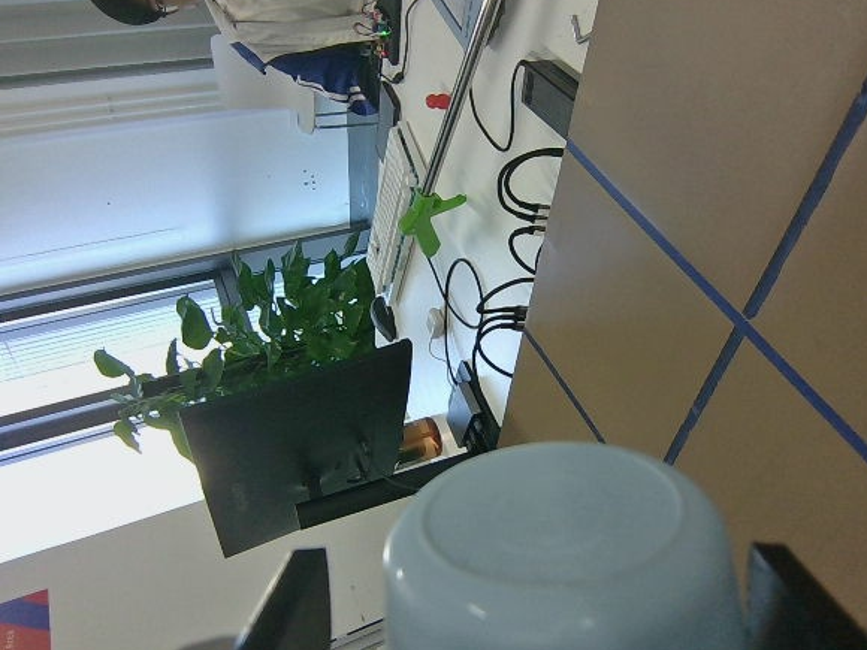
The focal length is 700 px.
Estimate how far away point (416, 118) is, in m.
1.111
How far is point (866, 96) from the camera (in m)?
0.360
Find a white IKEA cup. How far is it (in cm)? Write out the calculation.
Pixel: (553, 555)
Endpoints: (384, 556), (730, 556)
Size in the image = 730 - 384 = 346 px
True size ≈ 5.5 cm
Distance from the camera = focal length × true size / size in the image = 700 × 5.5 / 346 = 11.1 cm
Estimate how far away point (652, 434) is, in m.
0.606
